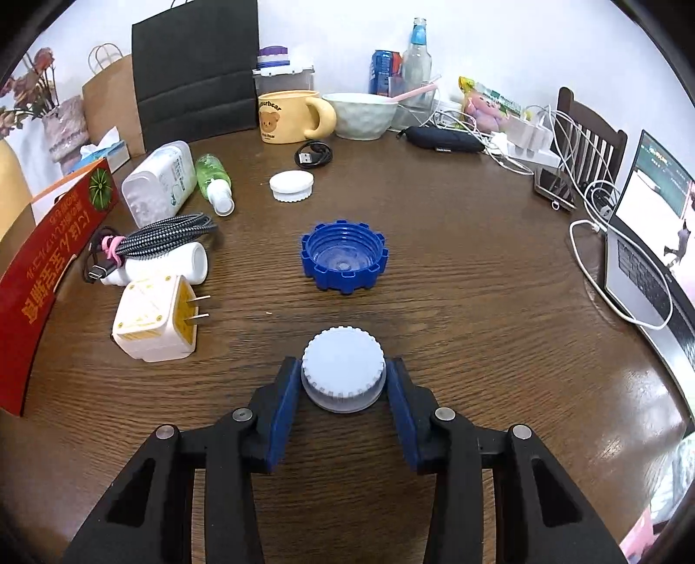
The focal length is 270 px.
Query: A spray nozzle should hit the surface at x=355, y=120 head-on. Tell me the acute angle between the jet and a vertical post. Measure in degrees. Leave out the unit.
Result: 77
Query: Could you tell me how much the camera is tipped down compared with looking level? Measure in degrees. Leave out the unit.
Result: 48
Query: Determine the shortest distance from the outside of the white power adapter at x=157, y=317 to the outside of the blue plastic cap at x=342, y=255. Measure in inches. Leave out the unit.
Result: 2.3
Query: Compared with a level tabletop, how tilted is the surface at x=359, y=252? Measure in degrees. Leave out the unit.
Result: 6
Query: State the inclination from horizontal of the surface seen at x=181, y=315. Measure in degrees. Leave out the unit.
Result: 85
